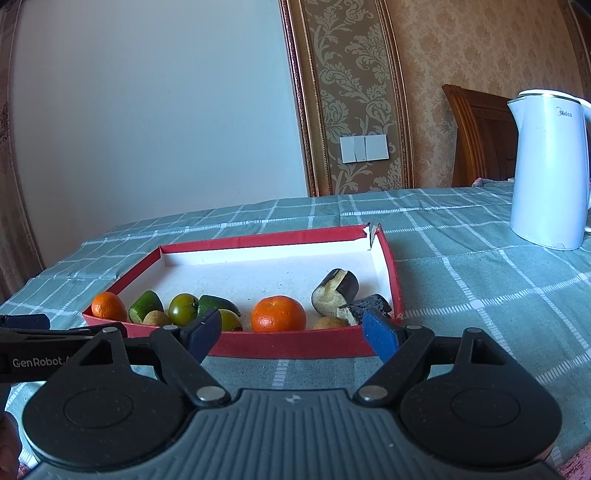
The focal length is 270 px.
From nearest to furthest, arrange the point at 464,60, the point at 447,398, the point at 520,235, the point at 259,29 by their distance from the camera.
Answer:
the point at 447,398 < the point at 520,235 < the point at 259,29 < the point at 464,60

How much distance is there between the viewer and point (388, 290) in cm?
24.0

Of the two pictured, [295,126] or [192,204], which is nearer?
[295,126]

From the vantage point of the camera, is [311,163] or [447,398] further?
[311,163]

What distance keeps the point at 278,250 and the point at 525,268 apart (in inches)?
12.71

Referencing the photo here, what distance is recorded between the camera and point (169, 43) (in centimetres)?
71.2

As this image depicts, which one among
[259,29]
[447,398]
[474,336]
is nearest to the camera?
[447,398]

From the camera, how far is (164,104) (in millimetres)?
791

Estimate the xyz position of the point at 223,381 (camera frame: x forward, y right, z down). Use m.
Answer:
(0.185, -0.052, 0.101)

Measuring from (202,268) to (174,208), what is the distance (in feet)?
2.11

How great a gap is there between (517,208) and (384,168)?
0.62m

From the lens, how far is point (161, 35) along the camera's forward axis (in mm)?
695

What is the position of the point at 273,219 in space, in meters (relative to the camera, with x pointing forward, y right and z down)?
(0.549, -0.037, -0.053)

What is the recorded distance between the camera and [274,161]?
88.7 cm

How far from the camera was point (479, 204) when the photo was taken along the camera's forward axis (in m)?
0.48

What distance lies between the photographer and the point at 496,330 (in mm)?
179

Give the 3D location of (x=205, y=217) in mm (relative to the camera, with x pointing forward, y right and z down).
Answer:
(664, -216, -72)

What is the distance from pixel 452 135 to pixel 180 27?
3.764 ft

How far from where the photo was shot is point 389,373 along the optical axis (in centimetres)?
6.3

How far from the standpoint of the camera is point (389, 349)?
9.3cm

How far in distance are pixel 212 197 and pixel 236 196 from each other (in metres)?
0.08

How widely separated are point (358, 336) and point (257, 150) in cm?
80.6
